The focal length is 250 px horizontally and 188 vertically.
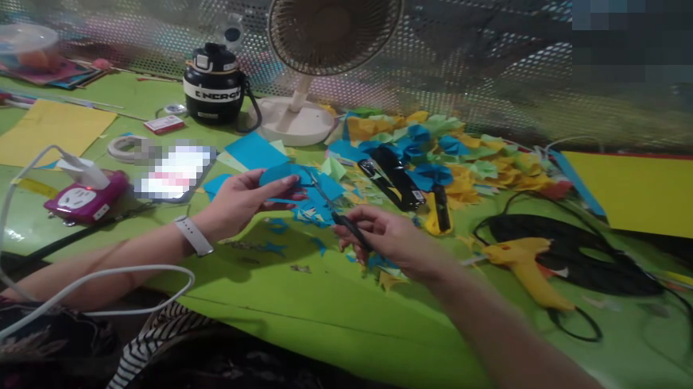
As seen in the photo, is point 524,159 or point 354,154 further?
point 524,159

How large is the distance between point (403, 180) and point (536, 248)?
207mm

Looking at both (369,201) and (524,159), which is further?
(524,159)

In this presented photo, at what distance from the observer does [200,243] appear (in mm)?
223

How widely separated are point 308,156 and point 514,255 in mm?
355

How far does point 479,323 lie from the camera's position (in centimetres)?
28.9

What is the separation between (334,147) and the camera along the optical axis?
0.534m

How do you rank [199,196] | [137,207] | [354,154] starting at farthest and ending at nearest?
[354,154] > [199,196] > [137,207]

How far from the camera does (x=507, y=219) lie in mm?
559

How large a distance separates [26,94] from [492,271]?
36.24 inches

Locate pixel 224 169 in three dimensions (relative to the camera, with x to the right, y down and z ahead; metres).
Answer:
(-0.203, -0.056, 0.387)

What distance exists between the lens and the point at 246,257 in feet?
0.981

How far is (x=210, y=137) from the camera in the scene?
426 mm

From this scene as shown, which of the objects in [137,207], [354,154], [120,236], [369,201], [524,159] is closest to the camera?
[120,236]

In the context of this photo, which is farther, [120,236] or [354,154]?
[354,154]

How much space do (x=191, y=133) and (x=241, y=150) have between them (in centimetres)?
11.9

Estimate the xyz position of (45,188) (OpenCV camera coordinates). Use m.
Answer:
(-0.246, -0.005, 0.134)

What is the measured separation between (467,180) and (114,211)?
1.977 ft

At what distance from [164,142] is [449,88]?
86.6cm

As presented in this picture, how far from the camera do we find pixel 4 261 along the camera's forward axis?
16.4 cm

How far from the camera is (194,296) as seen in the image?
24.1 centimetres

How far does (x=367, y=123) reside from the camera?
60.2cm

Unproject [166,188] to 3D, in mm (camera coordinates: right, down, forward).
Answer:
(-274, -11, 323)
